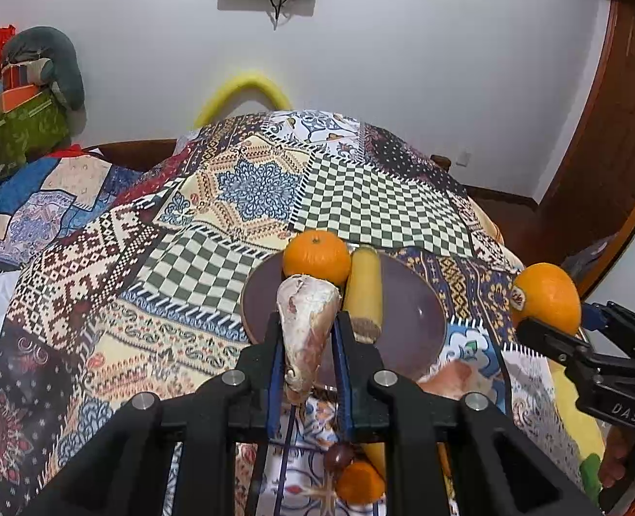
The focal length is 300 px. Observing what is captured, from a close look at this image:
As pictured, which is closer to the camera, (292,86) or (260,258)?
(260,258)

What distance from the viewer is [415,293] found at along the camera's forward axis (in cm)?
30.6

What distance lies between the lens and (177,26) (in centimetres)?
89.7

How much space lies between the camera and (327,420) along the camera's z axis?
0.670ft

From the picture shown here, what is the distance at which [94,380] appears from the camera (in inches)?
6.59

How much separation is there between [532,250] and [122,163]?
6.861 feet

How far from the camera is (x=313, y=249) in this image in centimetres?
27.7

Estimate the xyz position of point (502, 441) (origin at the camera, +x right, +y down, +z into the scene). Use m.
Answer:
(0.046, 0.046, 0.053)

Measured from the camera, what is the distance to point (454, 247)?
1.322 ft

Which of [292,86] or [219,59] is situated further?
[292,86]

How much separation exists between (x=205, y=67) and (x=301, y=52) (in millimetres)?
433

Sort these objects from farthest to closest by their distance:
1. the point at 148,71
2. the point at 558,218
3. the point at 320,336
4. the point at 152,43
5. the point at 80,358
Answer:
the point at 558,218, the point at 148,71, the point at 152,43, the point at 80,358, the point at 320,336

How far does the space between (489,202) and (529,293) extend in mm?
2017

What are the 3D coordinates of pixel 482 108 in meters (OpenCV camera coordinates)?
(0.949, -0.842, 1.360)

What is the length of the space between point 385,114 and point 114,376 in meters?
1.529

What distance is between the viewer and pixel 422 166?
571 mm

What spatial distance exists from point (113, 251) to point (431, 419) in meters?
0.324

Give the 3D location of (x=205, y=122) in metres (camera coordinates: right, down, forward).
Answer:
(-0.525, -0.634, 1.236)

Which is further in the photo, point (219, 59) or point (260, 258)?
point (219, 59)

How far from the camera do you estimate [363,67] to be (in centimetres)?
117.7

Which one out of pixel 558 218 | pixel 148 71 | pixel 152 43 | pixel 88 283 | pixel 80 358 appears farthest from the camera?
pixel 558 218

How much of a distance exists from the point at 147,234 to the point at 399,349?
296 millimetres

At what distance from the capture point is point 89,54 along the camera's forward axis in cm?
84.3
